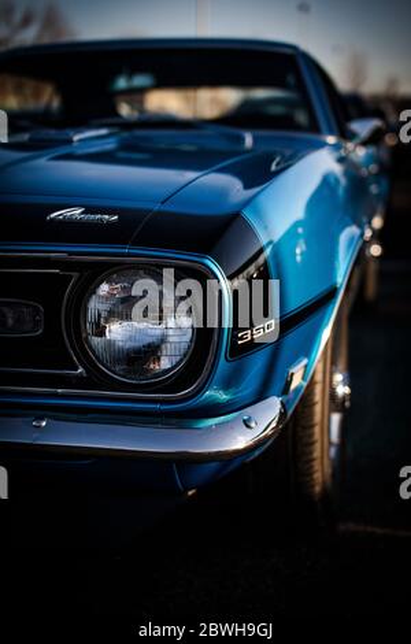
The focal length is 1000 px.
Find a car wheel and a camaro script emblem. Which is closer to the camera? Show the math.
Car wheel: at (308, 444), depth ≈ 194.6 cm
Camaro script emblem: at (80, 217), depth ≈ 159.7 cm
Depths: 159.7 < 194.6
Closer to the camera: camaro script emblem
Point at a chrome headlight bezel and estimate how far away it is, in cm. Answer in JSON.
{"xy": [92, 352], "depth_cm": 159.0}
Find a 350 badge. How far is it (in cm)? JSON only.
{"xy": [256, 333], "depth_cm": 160.2}
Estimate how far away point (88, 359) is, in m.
1.591
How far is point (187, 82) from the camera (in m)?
2.847
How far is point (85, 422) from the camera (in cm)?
157.4
